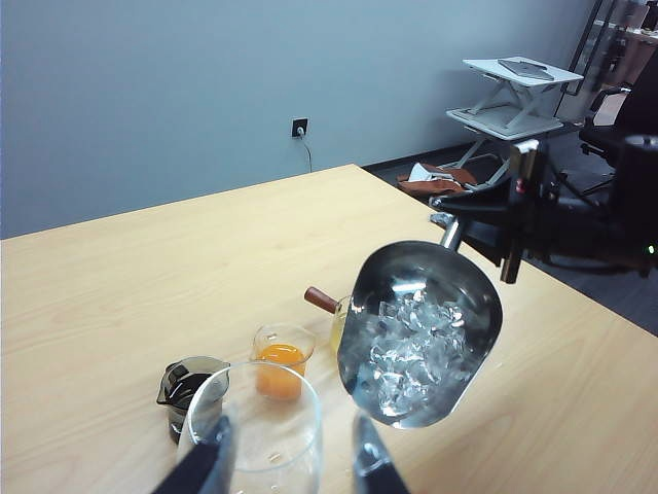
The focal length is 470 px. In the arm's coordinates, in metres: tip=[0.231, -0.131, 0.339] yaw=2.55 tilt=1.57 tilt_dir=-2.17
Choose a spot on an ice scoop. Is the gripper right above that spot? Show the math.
Ice scoop: pixel (422, 328)
Spot straight below the gripper: below the image
Error right in the image ~ 0.088 m
Error up in the image ~ 0.234 m
Image right, in the arm's axes = (cos(yaw), sin(yaw)) = (cos(2.55), sin(2.55)) = (-0.830, 0.558)
Image up, in the arm's axes = (-sin(yaw), cos(yaw)) = (-0.558, -0.830)
Move = error right * image right + error up * image up = 0.088 * (-0.830, 0.558) + 0.234 * (-0.558, -0.830) = (-0.204, -0.145) m
New position = tip + move = (0.231, -0.131) + (-0.204, -0.145) = (0.027, -0.276) m
Distance to move = sqrt((-0.204)**2 + (-0.145)**2) = 0.250 m
Lined up (within 0.02 m)? 0.250 >= 0.02, so no
